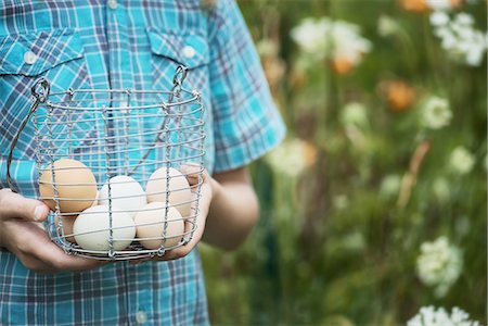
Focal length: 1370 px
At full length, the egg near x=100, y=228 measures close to 0.05 m.
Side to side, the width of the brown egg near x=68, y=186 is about 0.05 m.
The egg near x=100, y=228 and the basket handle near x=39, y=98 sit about 0.13 m from each other.
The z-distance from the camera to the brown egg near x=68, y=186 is 1.21 m.
